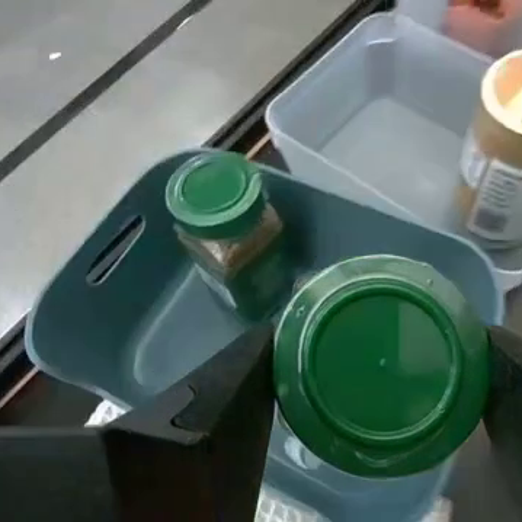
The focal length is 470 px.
To fit around the lid at (383, 336), the fingers should spread 42 mm.
The direct distance between the lid at (383, 336) and the teal plastic bin at (131, 322) works out to 235 mm.
Of the teal plastic bin and the lid at (383, 336), the one nearer the lens is the lid.
